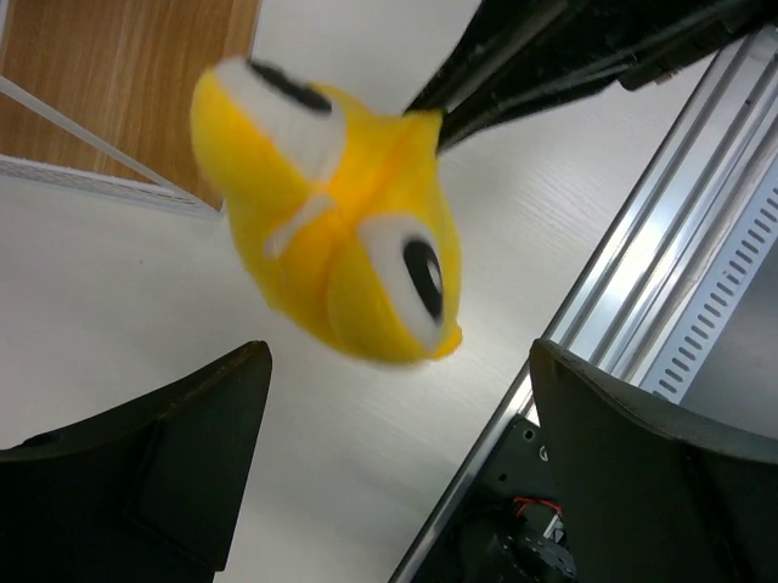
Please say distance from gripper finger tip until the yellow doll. 4.5cm
